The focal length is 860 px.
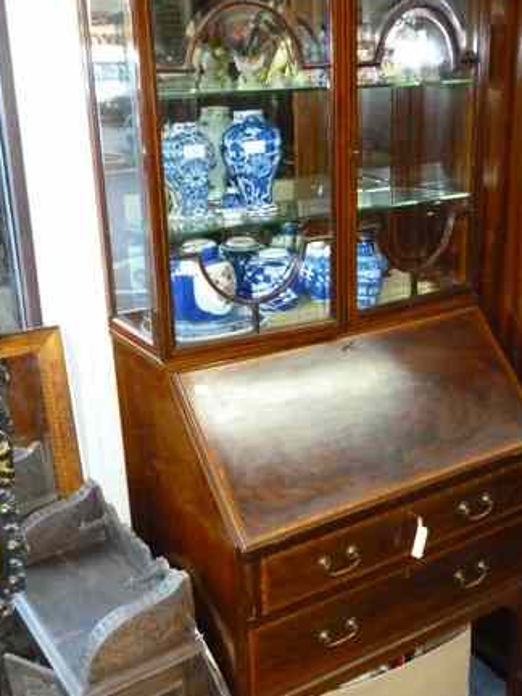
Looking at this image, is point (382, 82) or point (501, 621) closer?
point (382, 82)

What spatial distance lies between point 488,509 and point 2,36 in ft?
4.63

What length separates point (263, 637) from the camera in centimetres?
163

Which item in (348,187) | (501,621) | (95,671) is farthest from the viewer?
(501,621)

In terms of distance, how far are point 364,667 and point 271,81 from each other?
1.21 metres

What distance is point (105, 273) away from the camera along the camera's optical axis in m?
1.92

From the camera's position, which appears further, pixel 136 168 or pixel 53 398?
pixel 53 398

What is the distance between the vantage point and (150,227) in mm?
1624

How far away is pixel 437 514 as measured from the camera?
1.78 m

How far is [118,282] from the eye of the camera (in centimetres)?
189

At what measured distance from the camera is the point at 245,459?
1640 millimetres

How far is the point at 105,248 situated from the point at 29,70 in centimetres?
39

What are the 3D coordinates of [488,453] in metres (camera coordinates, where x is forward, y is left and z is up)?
(1.81, -0.49, -0.22)

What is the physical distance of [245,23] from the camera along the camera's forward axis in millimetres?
1673

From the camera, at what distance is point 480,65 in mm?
1902

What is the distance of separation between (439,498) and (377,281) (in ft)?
1.70

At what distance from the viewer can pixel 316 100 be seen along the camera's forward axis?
176 centimetres

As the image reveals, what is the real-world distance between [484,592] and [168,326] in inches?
37.4

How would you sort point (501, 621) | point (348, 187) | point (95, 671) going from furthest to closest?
point (501, 621) → point (348, 187) → point (95, 671)

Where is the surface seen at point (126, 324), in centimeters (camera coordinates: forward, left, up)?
(186, 29, 5)

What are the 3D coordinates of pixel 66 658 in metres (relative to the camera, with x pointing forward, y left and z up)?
(1.57, 0.35, -0.56)

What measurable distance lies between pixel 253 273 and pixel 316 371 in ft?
0.81
